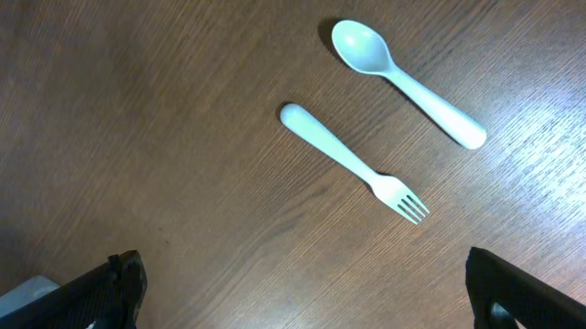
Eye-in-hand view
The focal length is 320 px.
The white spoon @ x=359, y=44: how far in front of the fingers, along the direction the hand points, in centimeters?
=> About 19.9 cm
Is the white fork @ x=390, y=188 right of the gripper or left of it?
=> Right
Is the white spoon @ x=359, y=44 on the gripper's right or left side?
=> Right
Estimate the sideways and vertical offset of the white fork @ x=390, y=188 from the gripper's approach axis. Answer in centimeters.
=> Right 8.5 cm / down 8.1 cm
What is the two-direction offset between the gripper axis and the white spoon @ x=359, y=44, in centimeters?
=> Right 5.0 cm / up 4.4 cm
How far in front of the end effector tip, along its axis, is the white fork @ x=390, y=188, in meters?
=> About 0.180 m
